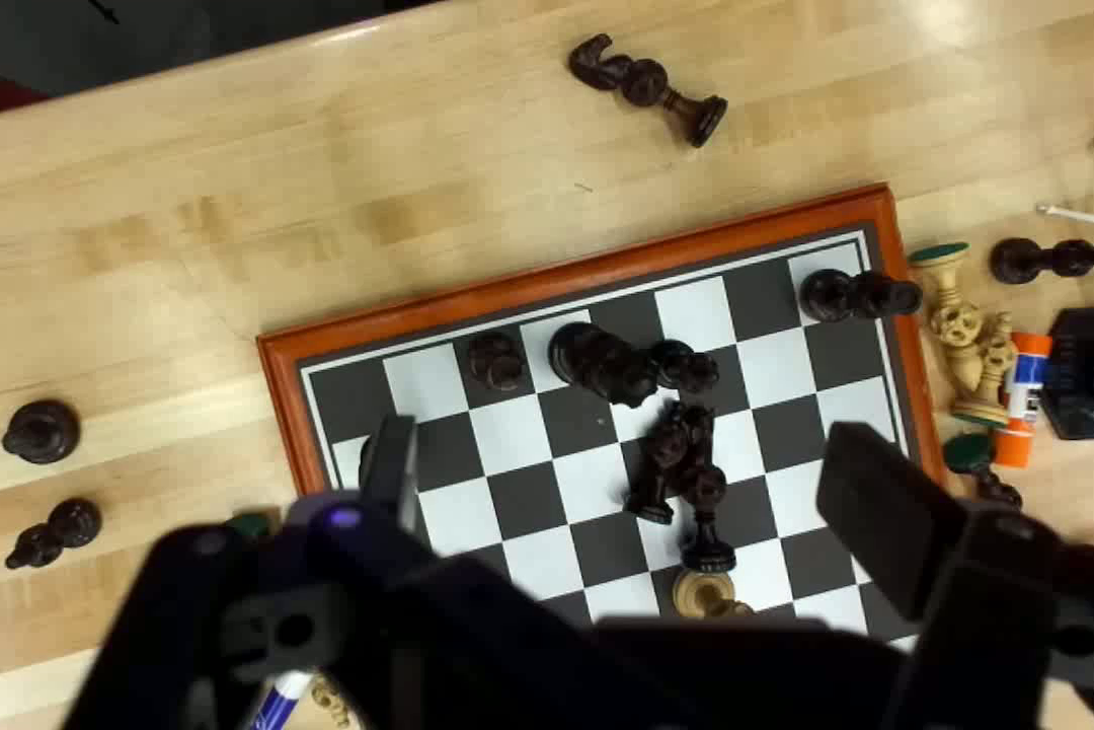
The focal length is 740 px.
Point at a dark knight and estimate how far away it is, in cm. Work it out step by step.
Position in the image: (645, 84)
Edges: (576, 46), (716, 127)
Span in pixels = sqrt((716 - 576)**2 + (127 - 46)**2) = 162 px
Real span ~ 9.0 cm
Depth = focal length * real span / span in pixels = 740 * 9.0 / 162 = 41.1 cm
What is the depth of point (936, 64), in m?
0.440
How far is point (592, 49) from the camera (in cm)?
41.4
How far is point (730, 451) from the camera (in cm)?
43.4
